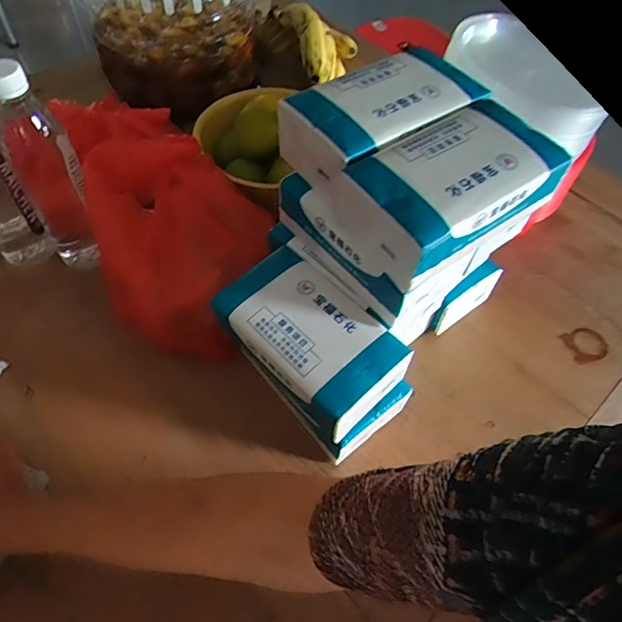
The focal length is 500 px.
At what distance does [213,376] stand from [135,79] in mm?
435

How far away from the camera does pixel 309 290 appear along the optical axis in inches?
17.13

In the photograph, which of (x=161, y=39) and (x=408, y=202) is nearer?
(x=408, y=202)

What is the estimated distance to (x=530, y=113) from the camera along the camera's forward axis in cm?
49.8

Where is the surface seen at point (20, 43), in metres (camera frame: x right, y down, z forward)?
(-1.230, -1.134, 2.114)

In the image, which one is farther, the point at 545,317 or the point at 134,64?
the point at 134,64

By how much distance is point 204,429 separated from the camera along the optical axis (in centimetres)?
47.9

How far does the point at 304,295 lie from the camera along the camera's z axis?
1.418 feet

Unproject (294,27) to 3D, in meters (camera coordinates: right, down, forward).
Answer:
(-0.025, -0.425, 0.747)

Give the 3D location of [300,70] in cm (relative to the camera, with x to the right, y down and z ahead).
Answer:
(-1.5, -34.9, 72.3)

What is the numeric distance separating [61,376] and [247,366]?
190 mm

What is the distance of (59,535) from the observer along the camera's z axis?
0.34 m

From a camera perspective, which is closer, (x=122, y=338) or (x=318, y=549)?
(x=318, y=549)

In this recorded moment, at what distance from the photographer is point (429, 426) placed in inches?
19.70

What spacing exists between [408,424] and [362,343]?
13.5cm

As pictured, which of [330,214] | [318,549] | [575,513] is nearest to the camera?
[575,513]

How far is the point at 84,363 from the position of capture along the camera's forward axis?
505 mm

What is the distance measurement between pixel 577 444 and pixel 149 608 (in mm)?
346

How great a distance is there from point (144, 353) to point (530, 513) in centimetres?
39.1

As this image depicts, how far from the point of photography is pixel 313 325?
41.4 centimetres

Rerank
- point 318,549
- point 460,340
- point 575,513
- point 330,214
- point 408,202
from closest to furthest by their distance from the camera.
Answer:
1. point 575,513
2. point 318,549
3. point 408,202
4. point 330,214
5. point 460,340

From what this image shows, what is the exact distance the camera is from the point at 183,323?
0.48 metres

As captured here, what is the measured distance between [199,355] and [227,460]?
10.3 centimetres
